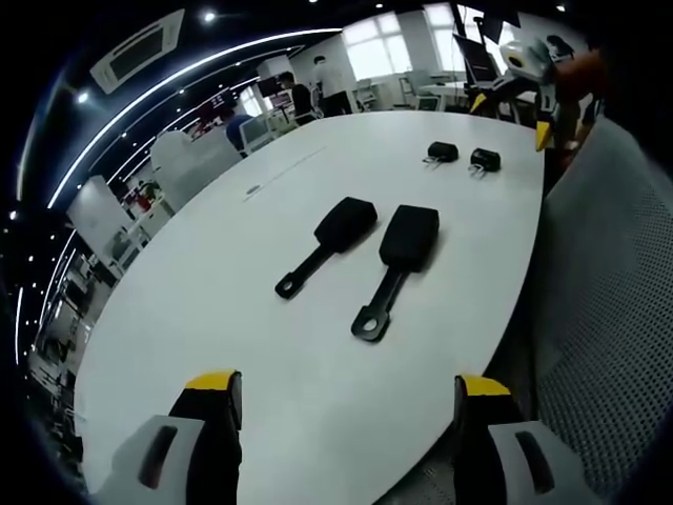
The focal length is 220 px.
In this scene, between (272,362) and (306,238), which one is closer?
(272,362)

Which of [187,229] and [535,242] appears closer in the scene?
[535,242]

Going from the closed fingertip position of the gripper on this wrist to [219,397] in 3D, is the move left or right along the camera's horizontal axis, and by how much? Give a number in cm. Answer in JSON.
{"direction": "left", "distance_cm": 5.6}

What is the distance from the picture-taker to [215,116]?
3.395 metres

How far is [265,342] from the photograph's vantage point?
0.218 metres

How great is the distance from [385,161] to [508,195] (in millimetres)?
241

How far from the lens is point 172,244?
0.495 metres

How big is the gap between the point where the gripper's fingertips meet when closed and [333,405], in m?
0.072

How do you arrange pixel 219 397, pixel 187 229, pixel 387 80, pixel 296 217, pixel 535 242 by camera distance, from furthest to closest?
pixel 387 80
pixel 187 229
pixel 296 217
pixel 535 242
pixel 219 397

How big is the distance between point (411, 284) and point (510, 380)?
132 millimetres

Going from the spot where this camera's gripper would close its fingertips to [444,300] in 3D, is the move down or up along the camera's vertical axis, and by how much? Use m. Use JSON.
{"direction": "up", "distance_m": 0.028}

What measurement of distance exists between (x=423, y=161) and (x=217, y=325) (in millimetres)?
428

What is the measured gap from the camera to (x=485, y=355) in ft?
0.488

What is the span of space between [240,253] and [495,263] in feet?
1.181

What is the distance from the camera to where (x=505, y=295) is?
17.4 centimetres

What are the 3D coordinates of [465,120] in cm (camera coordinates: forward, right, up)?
(49.6, 35.3, 44.2)

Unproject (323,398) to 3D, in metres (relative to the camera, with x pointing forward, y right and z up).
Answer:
(0.166, -0.021, -0.111)

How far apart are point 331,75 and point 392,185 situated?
3.179m

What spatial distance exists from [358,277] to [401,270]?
47mm

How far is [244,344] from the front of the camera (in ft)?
0.728

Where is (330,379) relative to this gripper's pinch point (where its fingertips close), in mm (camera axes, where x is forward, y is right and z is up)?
(60, -18, -38)

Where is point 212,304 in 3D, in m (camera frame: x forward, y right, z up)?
(0.279, -0.195, -0.053)

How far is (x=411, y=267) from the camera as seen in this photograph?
213 millimetres

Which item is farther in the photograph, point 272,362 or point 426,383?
point 272,362

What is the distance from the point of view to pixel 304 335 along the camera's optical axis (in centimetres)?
21.1

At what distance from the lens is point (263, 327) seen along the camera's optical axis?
0.230m

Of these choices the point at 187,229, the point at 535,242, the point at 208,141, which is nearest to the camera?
the point at 535,242
